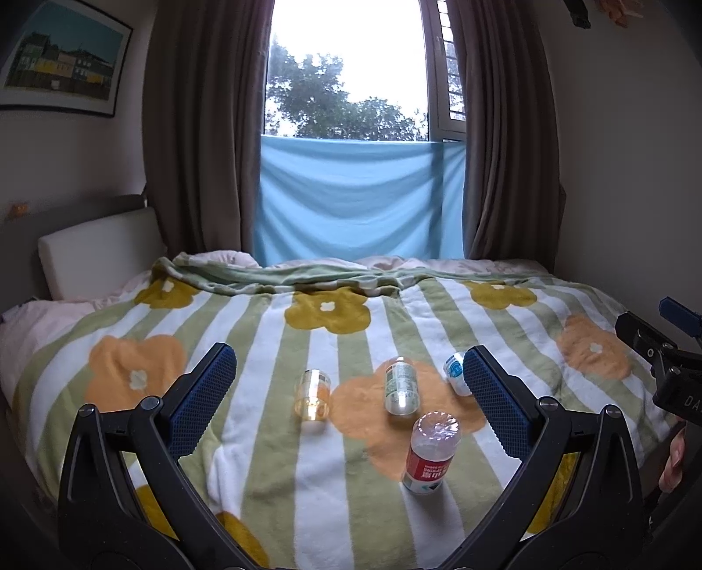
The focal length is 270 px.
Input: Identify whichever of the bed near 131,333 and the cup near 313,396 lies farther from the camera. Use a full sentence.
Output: Seen from the camera, of the bed near 131,333 and the cup near 313,396 the further one is the bed.
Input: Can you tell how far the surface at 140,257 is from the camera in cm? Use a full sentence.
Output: In camera coordinates, the surface at 140,257 has a depth of 82.2 centimetres.
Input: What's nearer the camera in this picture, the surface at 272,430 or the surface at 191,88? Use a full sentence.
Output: Comparing the surface at 272,430 and the surface at 191,88, the smaller distance from the camera belongs to the surface at 272,430.
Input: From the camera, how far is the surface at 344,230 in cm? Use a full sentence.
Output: The camera depth at the surface at 344,230 is 118.8 centimetres.
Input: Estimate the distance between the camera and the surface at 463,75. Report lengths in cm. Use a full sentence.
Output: The camera sees the surface at 463,75 at a depth of 83.2 centimetres.
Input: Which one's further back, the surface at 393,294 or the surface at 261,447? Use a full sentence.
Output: Of the surface at 393,294 and the surface at 261,447, the one sitting further away is the surface at 393,294.
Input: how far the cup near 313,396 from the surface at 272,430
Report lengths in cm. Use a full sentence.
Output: A string stretched from the cup near 313,396 to the surface at 272,430 would measure 9.4 centimetres.
